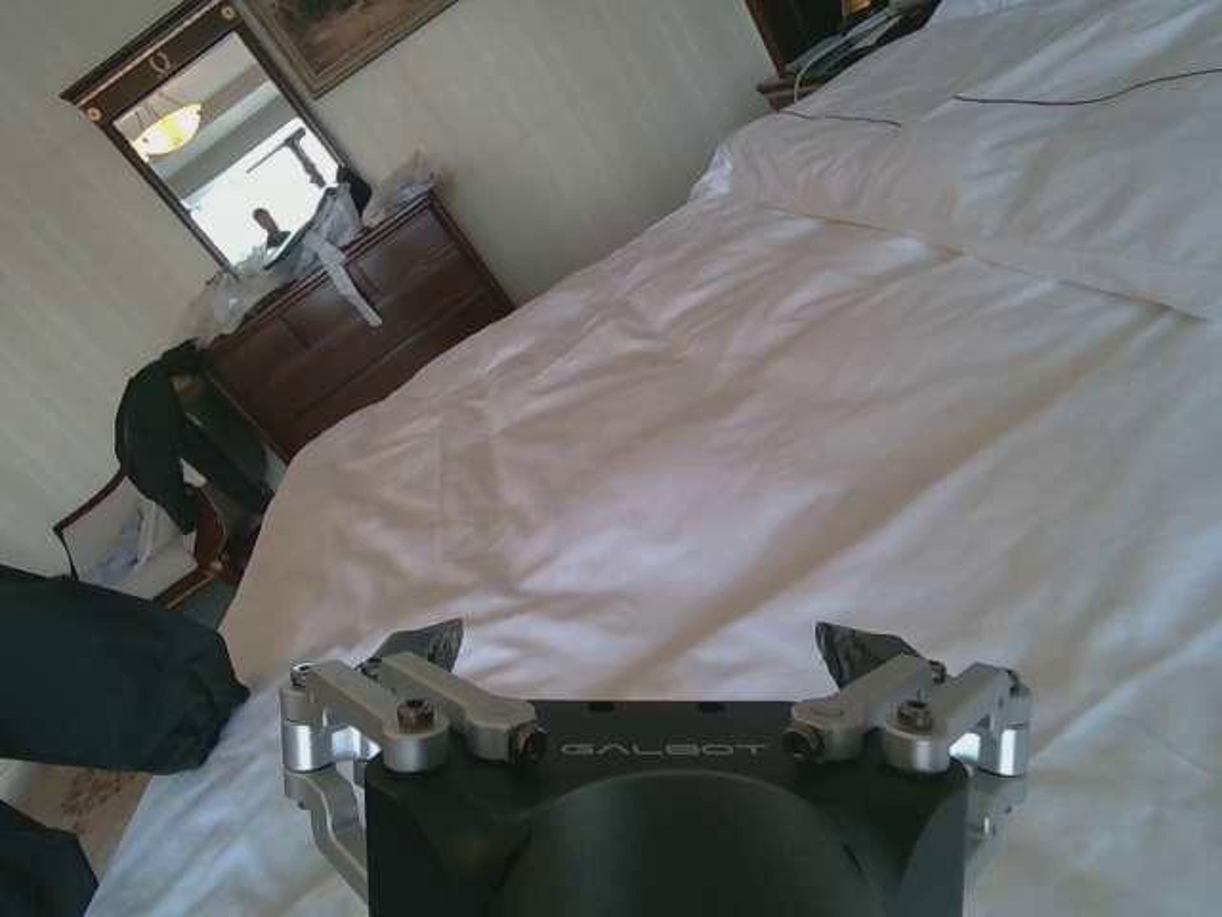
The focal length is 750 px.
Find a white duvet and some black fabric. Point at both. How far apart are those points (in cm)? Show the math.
White duvet: at (774, 421), depth ≈ 66.7 cm
Black fabric: at (117, 682), depth ≈ 73.7 cm
Difference across the image ≈ 68.4 cm
Depth difference = 73.7 − 66.7 = 7.0 cm
Total distance = √(difference across the image² + depth difference²) = √(68.4² + 7.0²) = 68.8 cm
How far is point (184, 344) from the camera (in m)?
2.858
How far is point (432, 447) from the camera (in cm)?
117.5
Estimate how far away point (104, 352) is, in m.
3.232
